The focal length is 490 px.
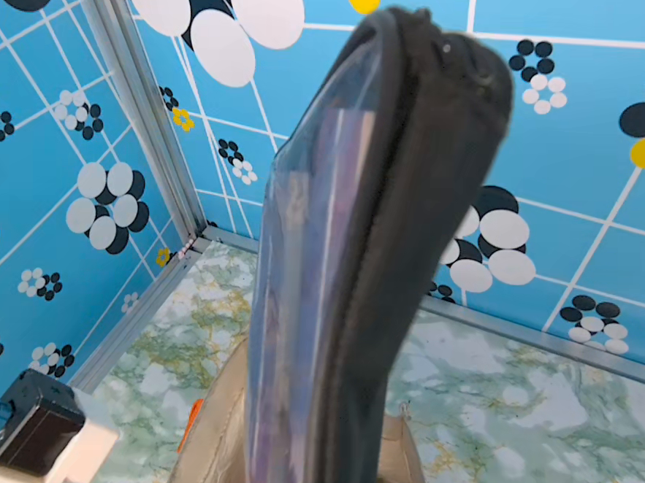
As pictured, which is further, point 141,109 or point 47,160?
point 141,109

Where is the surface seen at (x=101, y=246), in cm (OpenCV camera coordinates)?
(-32.4, 0.6, 69.7)

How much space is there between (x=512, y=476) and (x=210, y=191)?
533mm

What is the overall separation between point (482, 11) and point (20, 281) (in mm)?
591

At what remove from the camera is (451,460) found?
0.541 metres

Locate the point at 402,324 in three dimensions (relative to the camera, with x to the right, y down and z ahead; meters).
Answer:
(0.013, 0.013, 0.082)

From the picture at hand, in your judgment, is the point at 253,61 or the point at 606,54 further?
the point at 253,61

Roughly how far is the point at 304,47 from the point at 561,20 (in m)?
0.241

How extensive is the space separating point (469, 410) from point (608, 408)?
14.9 cm

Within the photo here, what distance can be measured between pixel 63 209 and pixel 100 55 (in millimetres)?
192

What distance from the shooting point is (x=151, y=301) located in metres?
0.715

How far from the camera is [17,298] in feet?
1.971

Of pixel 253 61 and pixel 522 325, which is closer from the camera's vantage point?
pixel 253 61

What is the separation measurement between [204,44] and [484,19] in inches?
12.49

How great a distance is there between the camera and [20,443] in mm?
200

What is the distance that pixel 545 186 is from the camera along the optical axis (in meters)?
0.509

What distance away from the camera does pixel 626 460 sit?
0.525 metres

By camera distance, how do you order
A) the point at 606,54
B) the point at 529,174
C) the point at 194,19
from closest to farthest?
the point at 606,54, the point at 529,174, the point at 194,19

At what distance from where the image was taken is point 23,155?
0.561 m

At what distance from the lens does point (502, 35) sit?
0.438 meters

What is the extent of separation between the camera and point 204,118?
0.660 meters

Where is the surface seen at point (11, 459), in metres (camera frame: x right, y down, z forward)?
(-0.133, 0.087, 0.199)

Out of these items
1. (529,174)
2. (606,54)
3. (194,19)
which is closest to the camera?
(606,54)
